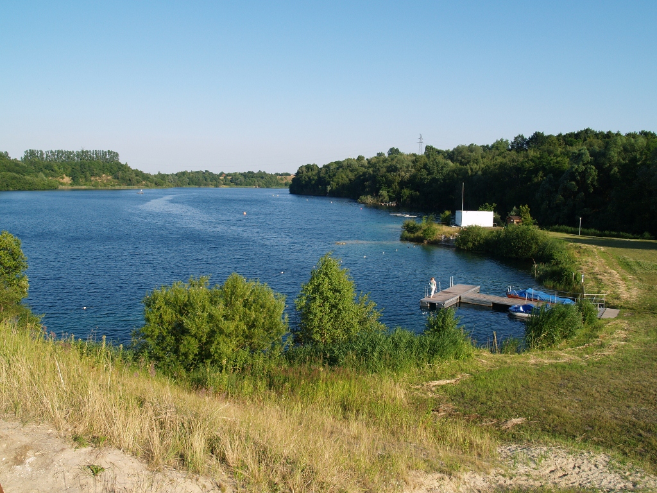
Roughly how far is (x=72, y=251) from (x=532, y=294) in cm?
4458

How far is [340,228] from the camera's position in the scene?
78.8 m

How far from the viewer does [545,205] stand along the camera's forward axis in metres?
72.1

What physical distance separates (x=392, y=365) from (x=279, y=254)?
119 feet

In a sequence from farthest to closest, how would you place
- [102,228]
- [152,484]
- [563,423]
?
[102,228], [563,423], [152,484]

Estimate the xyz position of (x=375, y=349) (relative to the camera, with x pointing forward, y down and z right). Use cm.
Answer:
(1641, 350, 160)

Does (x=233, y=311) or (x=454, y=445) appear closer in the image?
(x=454, y=445)

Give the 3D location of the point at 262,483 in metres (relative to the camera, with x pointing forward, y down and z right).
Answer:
(6.71, 3.29, -0.91)

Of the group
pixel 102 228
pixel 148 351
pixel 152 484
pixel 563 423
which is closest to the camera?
pixel 152 484

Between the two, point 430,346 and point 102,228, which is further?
point 102,228

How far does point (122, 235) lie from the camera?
65.4 m

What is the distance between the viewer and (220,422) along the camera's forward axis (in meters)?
7.98

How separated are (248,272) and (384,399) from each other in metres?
30.0

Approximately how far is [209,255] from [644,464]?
44.7 metres

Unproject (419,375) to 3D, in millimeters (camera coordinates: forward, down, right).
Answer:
(15523, 4142, 2923)

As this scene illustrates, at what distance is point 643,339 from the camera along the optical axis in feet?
66.3

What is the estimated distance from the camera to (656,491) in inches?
316

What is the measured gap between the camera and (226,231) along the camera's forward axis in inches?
2864

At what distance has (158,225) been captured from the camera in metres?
78.6

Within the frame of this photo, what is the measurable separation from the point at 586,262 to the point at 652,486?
38.2m

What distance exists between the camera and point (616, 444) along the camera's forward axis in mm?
9969

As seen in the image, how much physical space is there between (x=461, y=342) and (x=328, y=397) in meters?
7.31

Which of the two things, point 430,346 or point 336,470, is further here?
point 430,346
